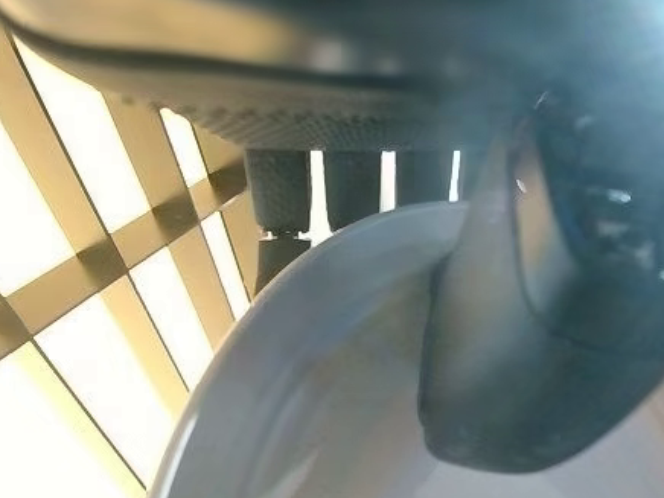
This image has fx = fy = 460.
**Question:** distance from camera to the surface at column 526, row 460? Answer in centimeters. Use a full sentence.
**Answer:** The distance between the camera and the surface at column 526, row 460 comes out to 7 cm.

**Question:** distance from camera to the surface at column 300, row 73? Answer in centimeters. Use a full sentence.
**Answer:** The distance between the camera and the surface at column 300, row 73 comes out to 6 cm.

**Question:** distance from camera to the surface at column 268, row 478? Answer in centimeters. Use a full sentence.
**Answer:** The distance between the camera and the surface at column 268, row 478 comes out to 8 cm.

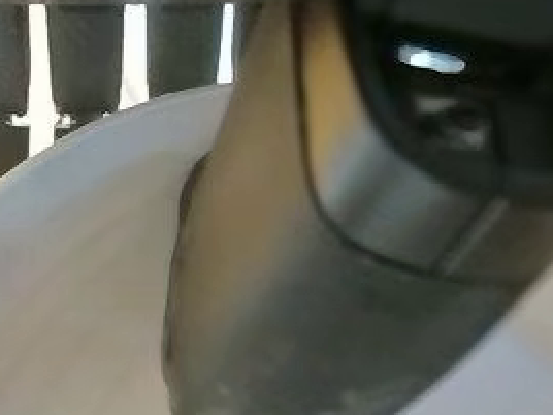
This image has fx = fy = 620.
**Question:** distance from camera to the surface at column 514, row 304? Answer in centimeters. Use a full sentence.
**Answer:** The distance between the camera and the surface at column 514, row 304 comes out to 6 cm.

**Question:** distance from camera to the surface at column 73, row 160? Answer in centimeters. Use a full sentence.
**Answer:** The distance between the camera and the surface at column 73, row 160 comes out to 8 cm.

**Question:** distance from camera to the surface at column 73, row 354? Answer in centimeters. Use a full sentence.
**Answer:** The distance between the camera and the surface at column 73, row 354 comes out to 9 cm.

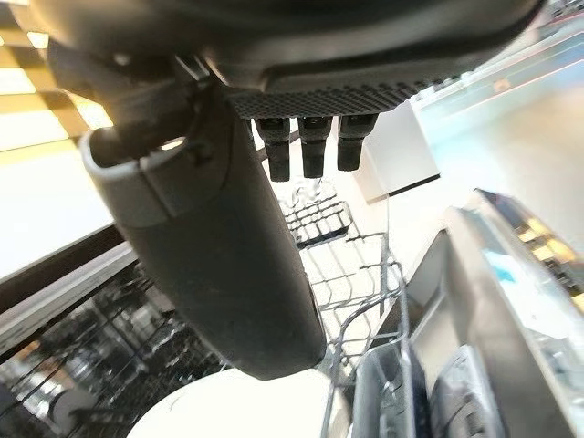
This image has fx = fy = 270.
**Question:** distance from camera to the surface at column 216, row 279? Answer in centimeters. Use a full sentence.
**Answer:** The distance between the camera and the surface at column 216, row 279 comes out to 6 cm.

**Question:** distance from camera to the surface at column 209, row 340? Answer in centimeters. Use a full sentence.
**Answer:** The distance between the camera and the surface at column 209, row 340 comes out to 8 cm.

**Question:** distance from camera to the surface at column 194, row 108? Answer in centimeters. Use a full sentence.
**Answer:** The distance between the camera and the surface at column 194, row 108 comes out to 5 cm.

